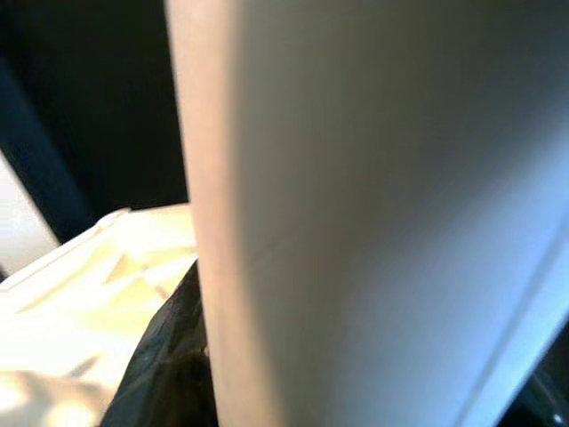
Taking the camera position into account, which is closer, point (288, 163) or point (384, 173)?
point (384, 173)

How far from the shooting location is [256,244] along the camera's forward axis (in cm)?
7.1

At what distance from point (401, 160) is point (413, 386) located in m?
0.04

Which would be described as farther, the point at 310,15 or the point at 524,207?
the point at 310,15

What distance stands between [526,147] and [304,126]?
1.77 inches

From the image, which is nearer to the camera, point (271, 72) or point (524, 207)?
point (524, 207)

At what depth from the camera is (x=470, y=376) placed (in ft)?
0.21

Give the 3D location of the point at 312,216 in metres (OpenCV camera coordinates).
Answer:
(0.005, 0.002, 0.066)

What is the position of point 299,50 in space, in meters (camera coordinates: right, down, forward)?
(0.004, -0.039, 0.088)

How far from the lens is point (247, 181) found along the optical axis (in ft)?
0.32

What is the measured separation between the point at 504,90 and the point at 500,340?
0.04 meters

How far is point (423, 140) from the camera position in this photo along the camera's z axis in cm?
6.1

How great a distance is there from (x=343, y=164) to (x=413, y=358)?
35 millimetres

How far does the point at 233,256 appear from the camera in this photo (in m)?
0.07

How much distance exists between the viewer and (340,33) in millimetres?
82

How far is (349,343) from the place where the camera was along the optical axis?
0.06 meters

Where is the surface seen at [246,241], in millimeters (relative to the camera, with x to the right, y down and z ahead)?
(-8, 7, 73)

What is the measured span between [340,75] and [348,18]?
14 mm

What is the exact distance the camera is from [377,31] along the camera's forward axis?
3.10 inches

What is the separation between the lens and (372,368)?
0.196ft
